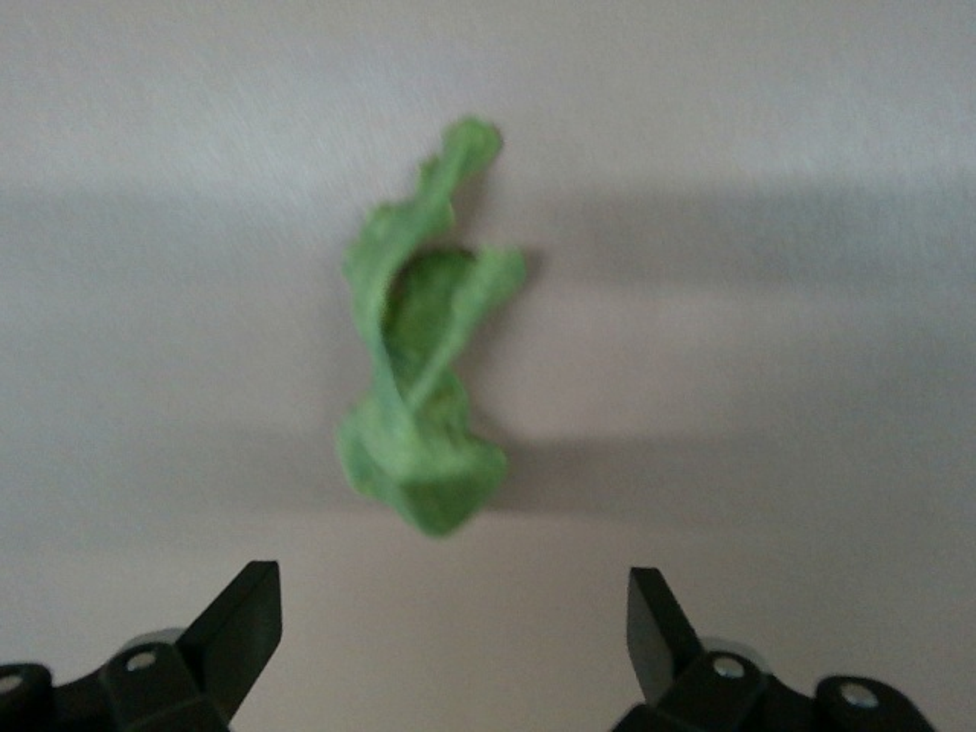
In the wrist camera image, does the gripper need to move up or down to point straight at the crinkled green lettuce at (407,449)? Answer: Up
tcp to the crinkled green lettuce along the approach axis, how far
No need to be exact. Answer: 2 cm
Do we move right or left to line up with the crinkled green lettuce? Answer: Left
